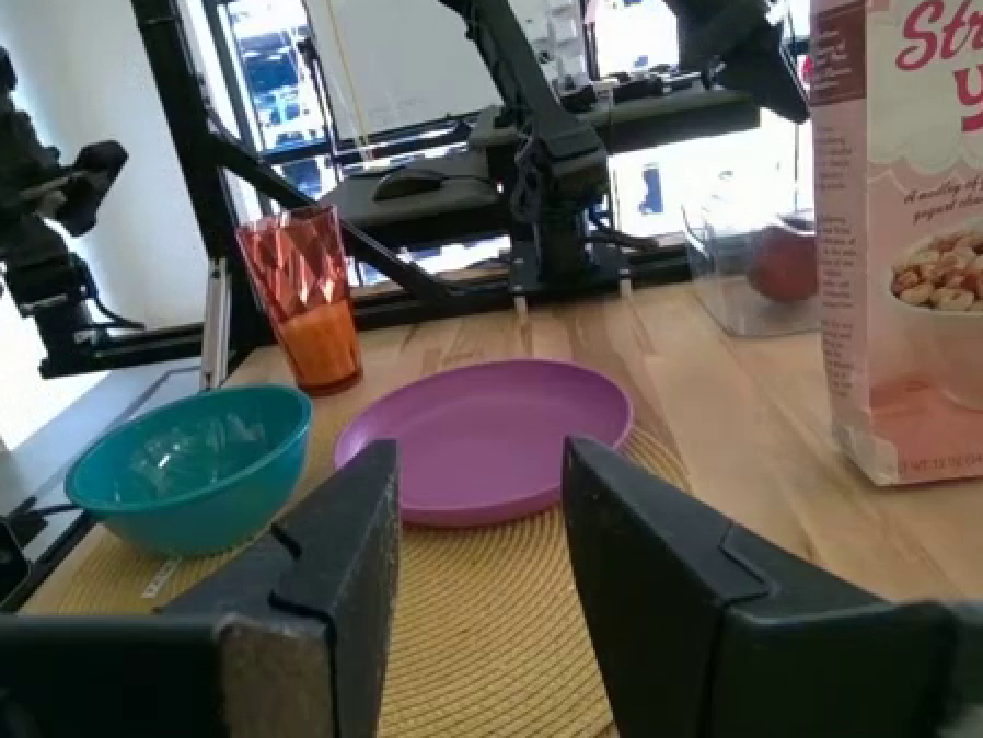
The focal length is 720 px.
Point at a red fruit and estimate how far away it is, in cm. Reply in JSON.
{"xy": [784, 246], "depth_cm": 54.7}
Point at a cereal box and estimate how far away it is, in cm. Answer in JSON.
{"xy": [960, 29], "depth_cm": 28.2}
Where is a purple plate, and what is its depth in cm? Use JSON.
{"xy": [478, 421], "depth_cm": 51.3}
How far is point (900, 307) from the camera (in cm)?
34.2
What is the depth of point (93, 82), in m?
3.02
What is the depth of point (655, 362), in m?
0.57
